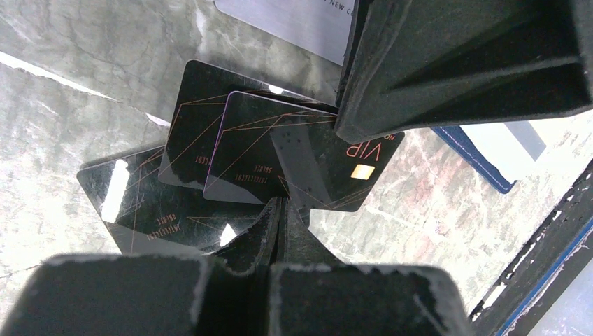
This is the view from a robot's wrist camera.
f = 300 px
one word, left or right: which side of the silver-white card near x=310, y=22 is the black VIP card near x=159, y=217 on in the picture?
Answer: Left.
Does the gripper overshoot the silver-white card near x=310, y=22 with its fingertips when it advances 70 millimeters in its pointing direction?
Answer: Yes.
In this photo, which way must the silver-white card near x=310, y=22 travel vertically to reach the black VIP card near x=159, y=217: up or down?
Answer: Down.
